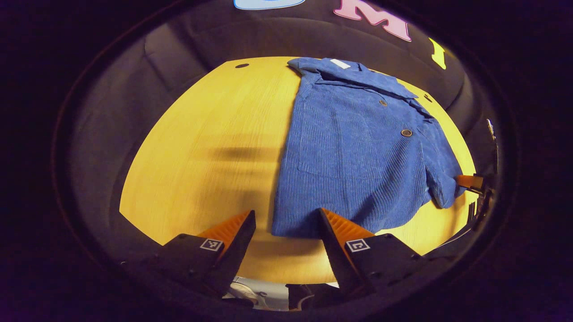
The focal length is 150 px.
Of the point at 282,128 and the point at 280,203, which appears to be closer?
the point at 280,203

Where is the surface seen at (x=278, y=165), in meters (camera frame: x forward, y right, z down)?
(0.173, -0.010, 0.001)

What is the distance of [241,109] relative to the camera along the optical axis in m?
0.227

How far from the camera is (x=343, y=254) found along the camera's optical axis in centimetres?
6.6

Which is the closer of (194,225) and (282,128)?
(194,225)

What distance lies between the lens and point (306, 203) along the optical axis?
0.145m

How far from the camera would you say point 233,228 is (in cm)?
9.5

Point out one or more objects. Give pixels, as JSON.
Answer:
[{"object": "yellow wooden table", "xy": [201, 147]}, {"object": "blue corduroy jacket", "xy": [358, 152]}]

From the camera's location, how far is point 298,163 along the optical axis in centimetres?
16.6

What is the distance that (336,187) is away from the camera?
0.153m

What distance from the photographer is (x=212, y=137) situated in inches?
7.92

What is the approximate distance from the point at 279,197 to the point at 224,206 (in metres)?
0.067

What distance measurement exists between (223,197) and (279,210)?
7.1 cm

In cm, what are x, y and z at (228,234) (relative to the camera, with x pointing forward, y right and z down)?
(8.7, -4.3, 5.7)

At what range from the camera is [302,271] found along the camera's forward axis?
0.372 feet

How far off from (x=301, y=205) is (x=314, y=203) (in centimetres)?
1.4

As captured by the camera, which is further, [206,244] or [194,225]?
[194,225]

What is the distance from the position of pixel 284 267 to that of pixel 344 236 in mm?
87
